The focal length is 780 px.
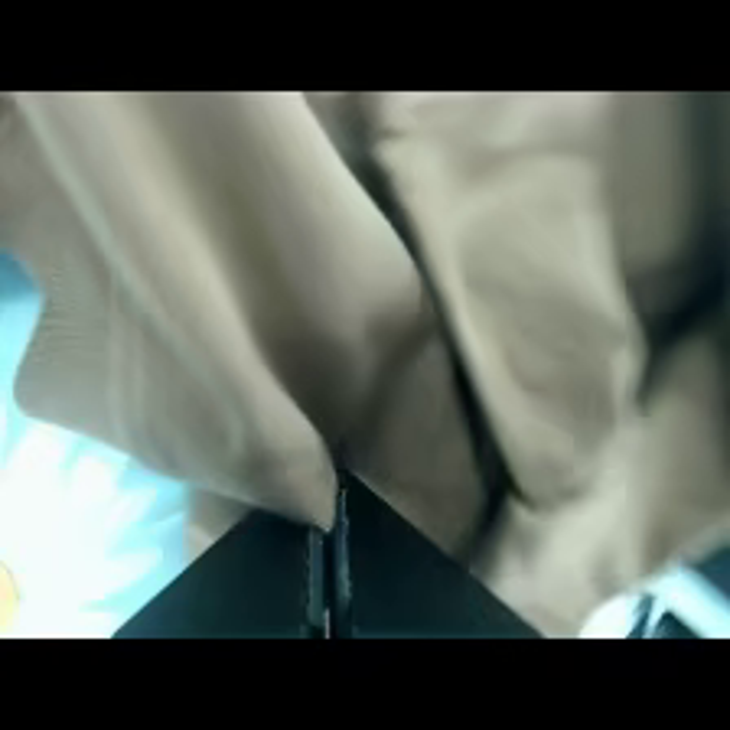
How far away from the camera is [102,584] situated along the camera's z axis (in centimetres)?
22.0

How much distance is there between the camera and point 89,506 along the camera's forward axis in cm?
20.7

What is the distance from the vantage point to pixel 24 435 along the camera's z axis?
18.6 cm

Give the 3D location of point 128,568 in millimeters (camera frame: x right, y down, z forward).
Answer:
(-60, 55, 224)

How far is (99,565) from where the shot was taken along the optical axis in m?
0.217

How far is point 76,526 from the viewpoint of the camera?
8.15 inches

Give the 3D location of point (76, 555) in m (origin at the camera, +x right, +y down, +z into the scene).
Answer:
(-0.071, 0.048, 0.210)

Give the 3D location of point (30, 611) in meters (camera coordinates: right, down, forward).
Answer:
(-0.082, 0.062, 0.207)

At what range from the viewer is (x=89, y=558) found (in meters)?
0.214

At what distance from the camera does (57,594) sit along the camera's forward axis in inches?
8.30

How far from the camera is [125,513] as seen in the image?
21.6 centimetres

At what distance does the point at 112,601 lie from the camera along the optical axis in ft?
0.734
